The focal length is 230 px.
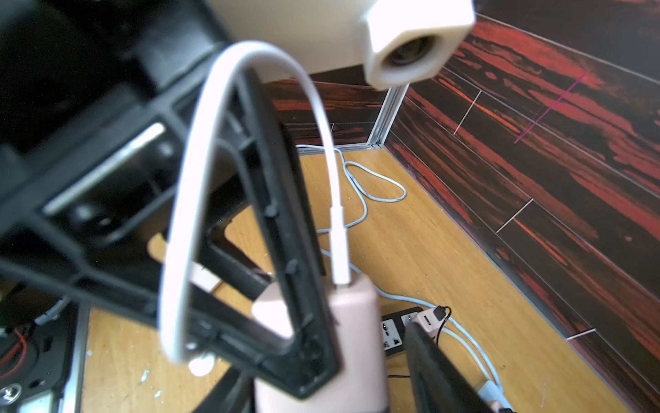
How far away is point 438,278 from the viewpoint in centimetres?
47.1

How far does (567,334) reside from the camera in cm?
47.7

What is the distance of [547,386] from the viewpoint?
384mm

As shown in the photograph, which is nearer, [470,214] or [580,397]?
[580,397]

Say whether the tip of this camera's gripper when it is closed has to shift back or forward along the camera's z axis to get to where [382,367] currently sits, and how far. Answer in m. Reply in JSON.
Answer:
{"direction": "back", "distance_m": 0.028}

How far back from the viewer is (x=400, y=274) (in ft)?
1.49

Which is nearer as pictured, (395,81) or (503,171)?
(395,81)

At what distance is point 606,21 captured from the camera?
362mm

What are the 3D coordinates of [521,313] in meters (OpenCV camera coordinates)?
(0.381, 0.207, 0.469)

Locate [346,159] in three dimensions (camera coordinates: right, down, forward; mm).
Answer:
(36, -122, 666)

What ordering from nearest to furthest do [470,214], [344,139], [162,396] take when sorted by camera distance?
[162,396] → [470,214] → [344,139]

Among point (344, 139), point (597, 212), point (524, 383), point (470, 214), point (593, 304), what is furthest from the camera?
point (344, 139)

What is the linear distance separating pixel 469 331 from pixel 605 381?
272 mm

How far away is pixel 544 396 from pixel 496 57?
23.36 inches

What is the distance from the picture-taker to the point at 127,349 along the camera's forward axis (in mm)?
275

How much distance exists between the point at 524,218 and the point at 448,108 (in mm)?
304

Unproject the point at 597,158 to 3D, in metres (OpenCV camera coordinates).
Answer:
(0.452, -0.074, 0.395)

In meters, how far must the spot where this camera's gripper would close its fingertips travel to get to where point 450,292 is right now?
0.44

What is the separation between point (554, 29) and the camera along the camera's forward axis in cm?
41.1

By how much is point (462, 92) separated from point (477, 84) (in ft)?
0.11

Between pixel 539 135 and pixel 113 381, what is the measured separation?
29.33 inches

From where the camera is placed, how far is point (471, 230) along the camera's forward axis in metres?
0.61

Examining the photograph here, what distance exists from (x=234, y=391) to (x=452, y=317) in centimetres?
45.1

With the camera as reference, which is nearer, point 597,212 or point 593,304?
point 597,212

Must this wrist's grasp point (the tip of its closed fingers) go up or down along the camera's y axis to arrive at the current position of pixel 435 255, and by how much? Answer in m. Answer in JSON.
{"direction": "down", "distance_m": 0.054}

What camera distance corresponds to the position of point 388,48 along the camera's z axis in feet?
0.25

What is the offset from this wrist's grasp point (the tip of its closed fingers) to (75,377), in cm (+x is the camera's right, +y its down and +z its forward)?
(-28.3, 12.2, 15.4)
